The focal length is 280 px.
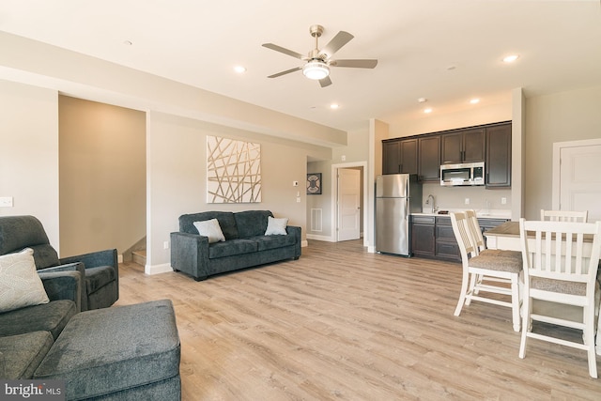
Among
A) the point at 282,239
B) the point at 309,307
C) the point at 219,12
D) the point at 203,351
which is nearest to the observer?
the point at 203,351

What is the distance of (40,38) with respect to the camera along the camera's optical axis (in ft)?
9.81

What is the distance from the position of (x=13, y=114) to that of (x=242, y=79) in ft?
8.71

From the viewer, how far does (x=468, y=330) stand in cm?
248

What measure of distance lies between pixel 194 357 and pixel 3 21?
3.53 metres

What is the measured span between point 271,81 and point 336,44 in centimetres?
179

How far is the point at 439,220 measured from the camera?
17.3 feet

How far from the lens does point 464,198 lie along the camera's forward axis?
5.56m

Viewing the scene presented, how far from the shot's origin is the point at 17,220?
2.59 m

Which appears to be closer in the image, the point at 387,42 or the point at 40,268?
the point at 40,268

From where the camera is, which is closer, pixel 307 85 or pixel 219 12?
pixel 219 12

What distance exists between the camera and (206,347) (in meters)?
2.22

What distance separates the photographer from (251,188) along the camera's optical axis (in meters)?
5.66

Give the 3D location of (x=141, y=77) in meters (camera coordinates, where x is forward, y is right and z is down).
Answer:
(3.76, -2.11, -1.63)

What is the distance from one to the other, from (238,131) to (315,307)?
3.76 m

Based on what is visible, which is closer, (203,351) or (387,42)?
(203,351)

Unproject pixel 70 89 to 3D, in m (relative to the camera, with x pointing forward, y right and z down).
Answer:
(3.46, -2.80, -1.35)

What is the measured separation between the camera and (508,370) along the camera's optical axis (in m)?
1.91

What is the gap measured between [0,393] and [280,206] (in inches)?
208

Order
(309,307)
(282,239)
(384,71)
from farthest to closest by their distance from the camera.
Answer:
(282,239) → (384,71) → (309,307)

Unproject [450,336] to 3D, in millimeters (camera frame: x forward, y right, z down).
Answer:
(2365, 1248, 1135)

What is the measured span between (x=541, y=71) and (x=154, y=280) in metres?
6.03

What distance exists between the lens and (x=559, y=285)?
2031mm
